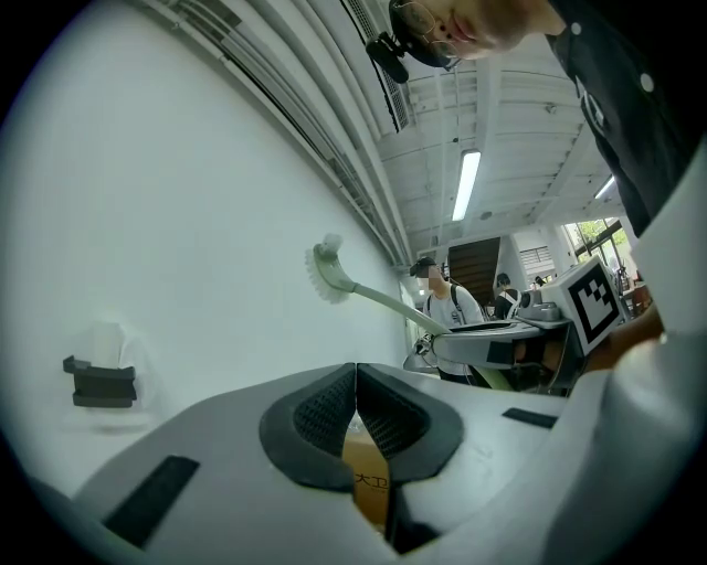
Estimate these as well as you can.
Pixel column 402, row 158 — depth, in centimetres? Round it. 158 centimetres.
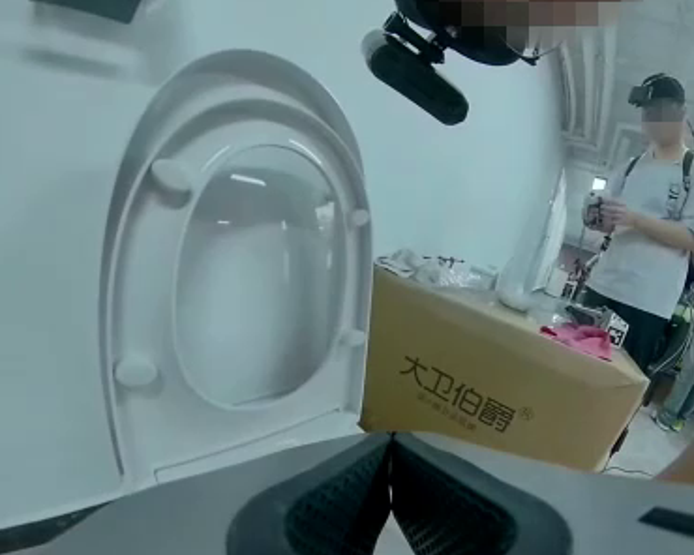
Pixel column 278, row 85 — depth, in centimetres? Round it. 39 centimetres.
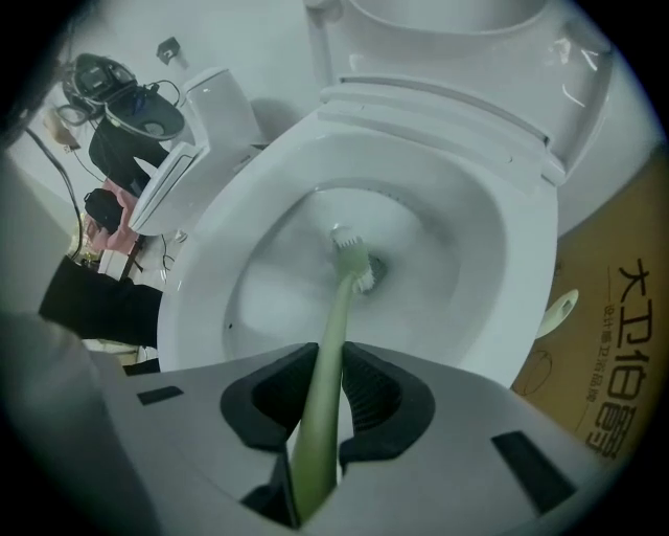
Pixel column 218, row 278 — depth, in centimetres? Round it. 19 centimetres.
